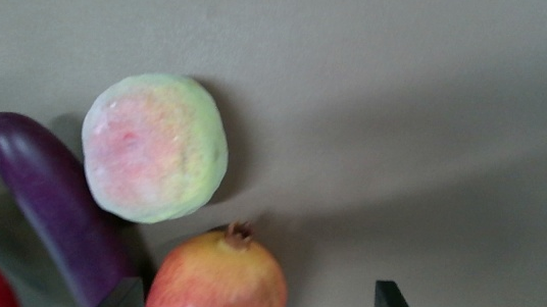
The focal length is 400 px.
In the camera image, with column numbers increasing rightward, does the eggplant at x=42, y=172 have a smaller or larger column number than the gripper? Smaller.
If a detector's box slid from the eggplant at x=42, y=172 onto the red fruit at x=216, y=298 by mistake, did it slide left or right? Right.
